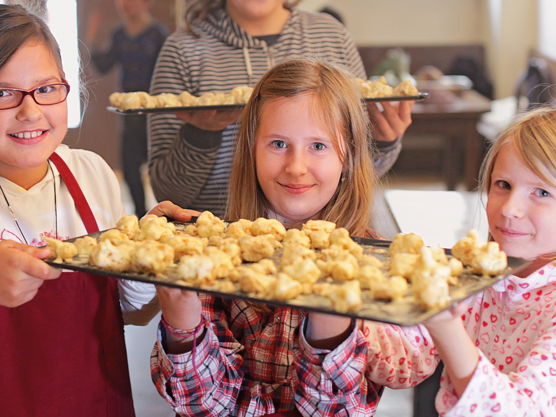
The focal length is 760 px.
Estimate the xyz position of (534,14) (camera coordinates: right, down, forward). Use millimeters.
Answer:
(2270, -1716, 6738)

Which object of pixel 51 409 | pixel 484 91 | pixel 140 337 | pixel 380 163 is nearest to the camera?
pixel 51 409

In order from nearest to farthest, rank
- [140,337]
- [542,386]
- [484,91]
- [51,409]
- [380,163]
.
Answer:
[542,386]
[51,409]
[380,163]
[140,337]
[484,91]

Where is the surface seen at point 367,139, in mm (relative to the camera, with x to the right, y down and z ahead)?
(179, -139, 1525)

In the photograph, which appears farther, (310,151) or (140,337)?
(140,337)

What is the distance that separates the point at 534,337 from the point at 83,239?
0.70 meters

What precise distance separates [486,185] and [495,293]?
0.20 meters

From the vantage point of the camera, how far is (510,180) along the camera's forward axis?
1.25 m

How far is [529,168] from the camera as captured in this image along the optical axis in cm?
123

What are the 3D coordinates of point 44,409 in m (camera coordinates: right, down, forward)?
(-0.40, 0.34, 1.28)

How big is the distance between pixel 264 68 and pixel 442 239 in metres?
0.77

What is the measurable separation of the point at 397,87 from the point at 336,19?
47 cm

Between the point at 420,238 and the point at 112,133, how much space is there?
553 centimetres

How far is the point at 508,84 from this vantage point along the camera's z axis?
694 cm

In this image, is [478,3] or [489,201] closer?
[489,201]

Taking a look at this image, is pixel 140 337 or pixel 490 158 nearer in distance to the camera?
pixel 490 158

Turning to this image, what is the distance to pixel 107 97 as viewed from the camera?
643cm

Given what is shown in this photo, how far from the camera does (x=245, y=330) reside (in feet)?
4.23

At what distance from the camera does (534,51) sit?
263 inches

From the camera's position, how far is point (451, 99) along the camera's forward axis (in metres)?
4.97

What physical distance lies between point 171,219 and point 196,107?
47 centimetres

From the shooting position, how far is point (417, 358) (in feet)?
4.19

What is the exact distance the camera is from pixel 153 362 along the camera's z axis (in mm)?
1241
